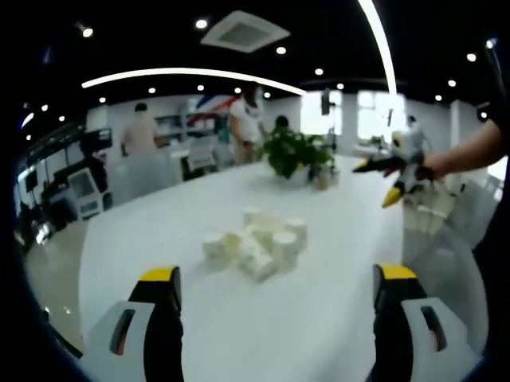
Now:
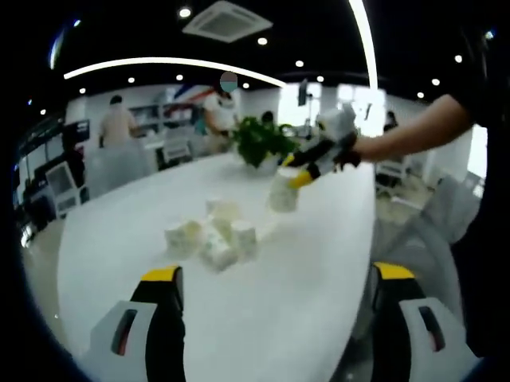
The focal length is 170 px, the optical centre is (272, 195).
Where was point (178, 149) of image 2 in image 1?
[203, 158]
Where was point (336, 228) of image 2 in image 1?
[369, 238]
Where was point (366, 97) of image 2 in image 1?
[387, 103]
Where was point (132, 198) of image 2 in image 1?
[161, 207]
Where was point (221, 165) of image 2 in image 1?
[253, 175]
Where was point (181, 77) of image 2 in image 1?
[202, 87]
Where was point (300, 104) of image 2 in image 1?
[323, 113]
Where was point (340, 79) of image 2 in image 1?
[359, 85]
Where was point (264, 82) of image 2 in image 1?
[285, 91]
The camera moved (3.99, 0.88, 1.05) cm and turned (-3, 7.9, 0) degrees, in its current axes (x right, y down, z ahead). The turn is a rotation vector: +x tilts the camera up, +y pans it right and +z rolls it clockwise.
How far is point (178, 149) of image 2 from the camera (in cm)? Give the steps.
Match in image 1: (203, 158)
Lens distortion: too large to triangulate
Estimated depth ≈ 251.3 cm
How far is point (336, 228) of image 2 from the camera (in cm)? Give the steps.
Match in image 1: (369, 238)
Lens distortion: too large to triangulate
Estimated depth ≈ 48.4 cm
